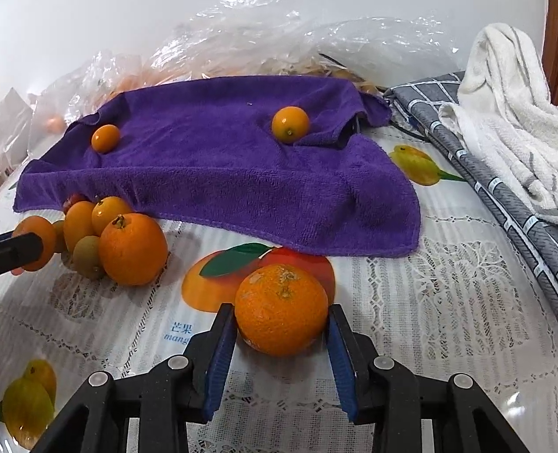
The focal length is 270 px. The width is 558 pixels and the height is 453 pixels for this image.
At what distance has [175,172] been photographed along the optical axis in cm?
15.7

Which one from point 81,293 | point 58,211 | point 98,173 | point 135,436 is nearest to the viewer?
point 135,436

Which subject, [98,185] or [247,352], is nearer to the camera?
[247,352]

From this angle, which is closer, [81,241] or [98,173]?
[81,241]

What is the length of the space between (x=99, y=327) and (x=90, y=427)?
4.03 inches

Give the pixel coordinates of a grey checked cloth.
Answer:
[541,229]

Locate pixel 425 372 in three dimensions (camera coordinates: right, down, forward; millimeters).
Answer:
(69, 68, 101)

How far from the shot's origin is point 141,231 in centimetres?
13.2

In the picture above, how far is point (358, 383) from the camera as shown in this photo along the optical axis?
0.065 meters

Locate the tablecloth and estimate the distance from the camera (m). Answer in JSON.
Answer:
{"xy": [429, 338], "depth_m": 0.112}

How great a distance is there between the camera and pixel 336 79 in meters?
0.274

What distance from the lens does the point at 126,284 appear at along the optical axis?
13.4 centimetres

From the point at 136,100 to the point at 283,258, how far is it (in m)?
0.335

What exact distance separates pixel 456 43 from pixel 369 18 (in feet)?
0.393

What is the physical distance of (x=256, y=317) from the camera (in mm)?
99

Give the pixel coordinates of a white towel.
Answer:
(531, 127)

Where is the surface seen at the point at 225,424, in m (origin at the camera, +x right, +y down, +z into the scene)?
(-0.023, 0.084, 0.092)

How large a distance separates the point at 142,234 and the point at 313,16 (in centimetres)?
33.6

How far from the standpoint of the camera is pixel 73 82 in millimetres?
322

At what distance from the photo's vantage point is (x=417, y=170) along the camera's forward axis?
0.692 ft
